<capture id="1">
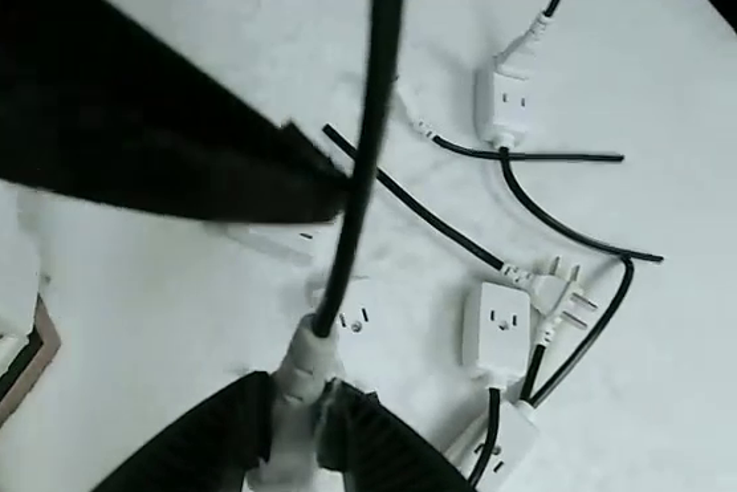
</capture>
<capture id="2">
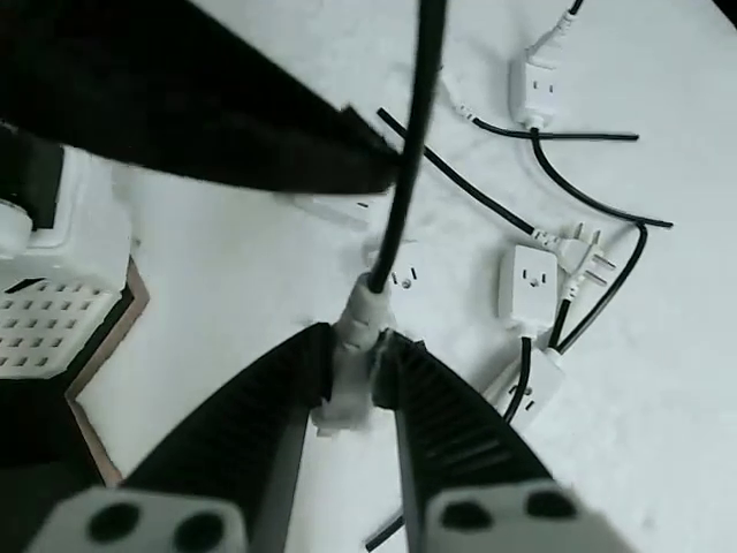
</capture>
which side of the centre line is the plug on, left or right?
Right.

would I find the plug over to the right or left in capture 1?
Right.

